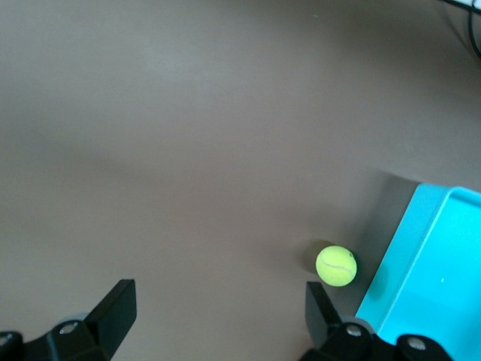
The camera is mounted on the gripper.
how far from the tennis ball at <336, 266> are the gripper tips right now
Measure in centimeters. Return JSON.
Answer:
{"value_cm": 34.9}
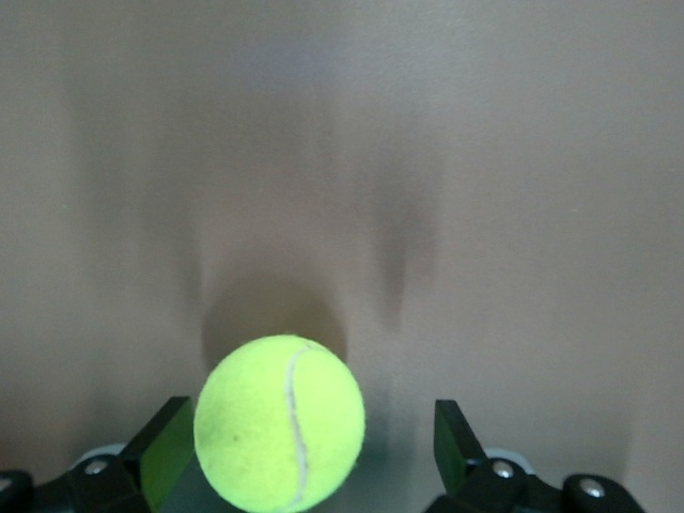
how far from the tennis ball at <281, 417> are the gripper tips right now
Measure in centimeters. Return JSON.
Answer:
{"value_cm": 3.0}
